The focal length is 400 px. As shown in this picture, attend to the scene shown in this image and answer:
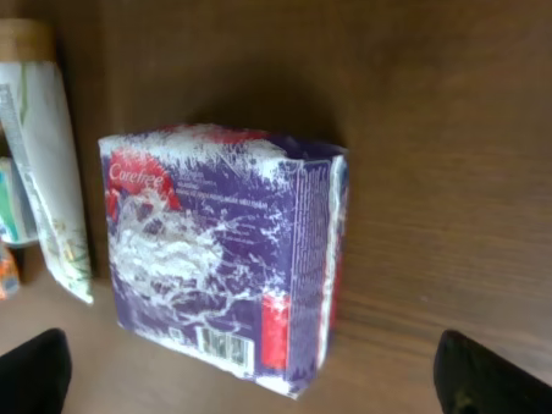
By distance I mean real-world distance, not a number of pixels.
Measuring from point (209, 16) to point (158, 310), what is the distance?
6.71 inches

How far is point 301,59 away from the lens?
208 mm

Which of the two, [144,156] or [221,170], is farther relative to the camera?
[144,156]

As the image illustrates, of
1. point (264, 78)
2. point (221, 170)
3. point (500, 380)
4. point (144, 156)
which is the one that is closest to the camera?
point (500, 380)

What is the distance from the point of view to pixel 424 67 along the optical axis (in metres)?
0.183

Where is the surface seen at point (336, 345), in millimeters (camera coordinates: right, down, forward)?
(35, 80, 233)

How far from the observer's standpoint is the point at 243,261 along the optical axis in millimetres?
182

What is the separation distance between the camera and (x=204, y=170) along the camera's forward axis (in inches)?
7.17

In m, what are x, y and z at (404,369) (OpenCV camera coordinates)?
(0.068, 0.087, 0.216)

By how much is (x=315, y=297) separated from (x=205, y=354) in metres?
0.064

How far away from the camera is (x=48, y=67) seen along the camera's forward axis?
27.3cm

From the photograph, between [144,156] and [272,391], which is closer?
[144,156]

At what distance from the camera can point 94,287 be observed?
0.335m

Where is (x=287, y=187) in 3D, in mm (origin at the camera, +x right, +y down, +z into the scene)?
(5, -8, 168)

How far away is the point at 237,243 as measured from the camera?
0.595 ft

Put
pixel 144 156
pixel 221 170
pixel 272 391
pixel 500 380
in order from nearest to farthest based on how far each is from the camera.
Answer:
pixel 500 380
pixel 221 170
pixel 144 156
pixel 272 391

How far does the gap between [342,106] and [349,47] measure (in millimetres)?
29

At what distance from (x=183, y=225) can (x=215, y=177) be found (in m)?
0.031

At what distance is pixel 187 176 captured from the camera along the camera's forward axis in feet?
0.614

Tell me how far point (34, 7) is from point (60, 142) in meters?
0.115

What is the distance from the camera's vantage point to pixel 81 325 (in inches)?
14.05

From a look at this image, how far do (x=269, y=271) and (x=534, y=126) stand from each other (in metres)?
0.126

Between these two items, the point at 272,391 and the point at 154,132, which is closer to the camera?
the point at 154,132
